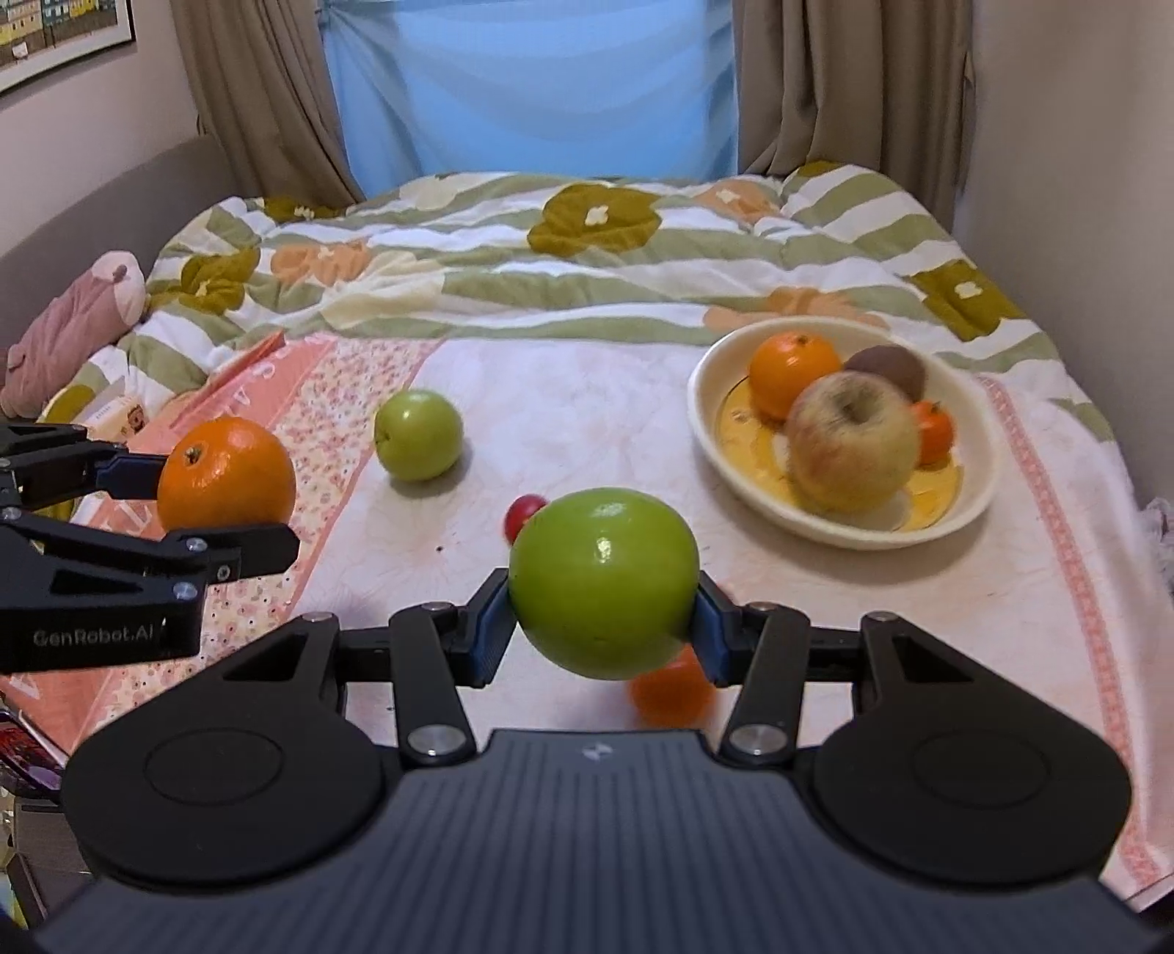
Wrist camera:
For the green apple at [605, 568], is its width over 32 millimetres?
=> Yes
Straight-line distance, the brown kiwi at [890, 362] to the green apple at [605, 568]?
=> 288 millimetres
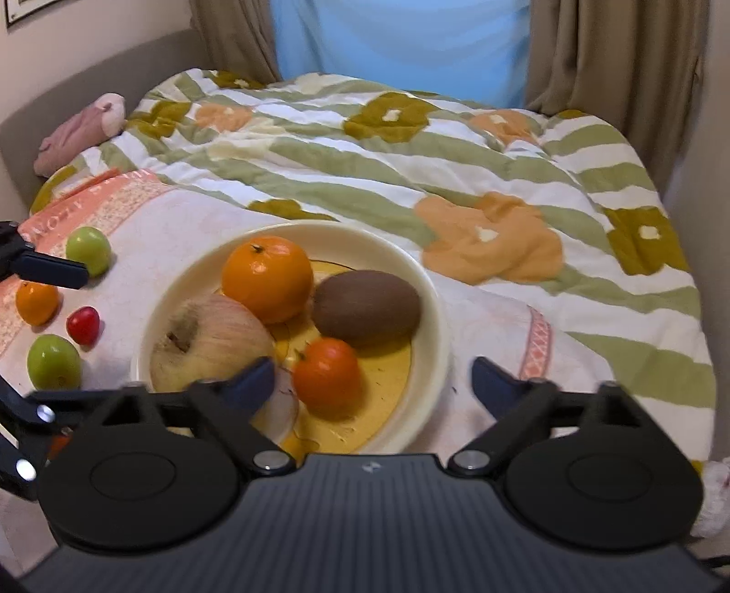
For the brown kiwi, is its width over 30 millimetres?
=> Yes
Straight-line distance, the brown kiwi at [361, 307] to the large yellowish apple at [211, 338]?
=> 86 millimetres
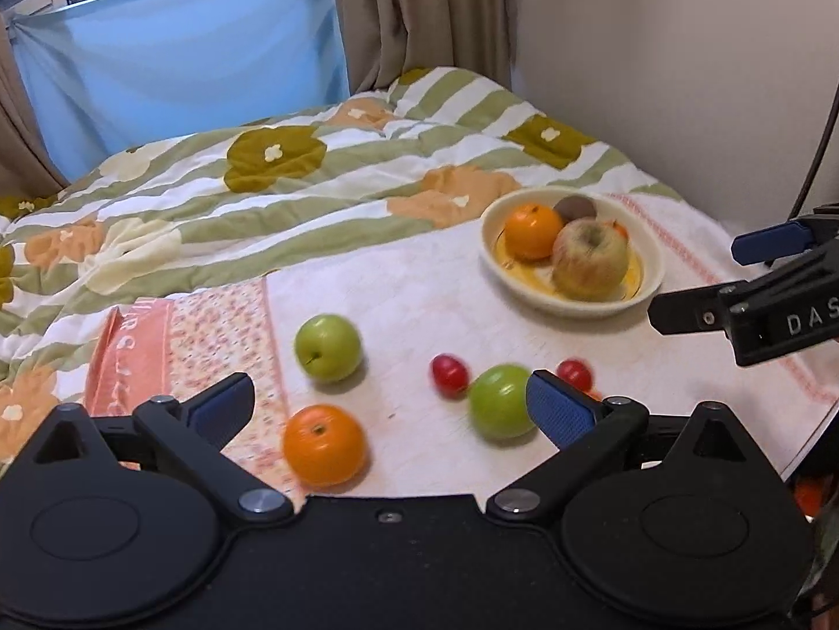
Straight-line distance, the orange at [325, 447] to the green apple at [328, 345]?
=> 83 millimetres
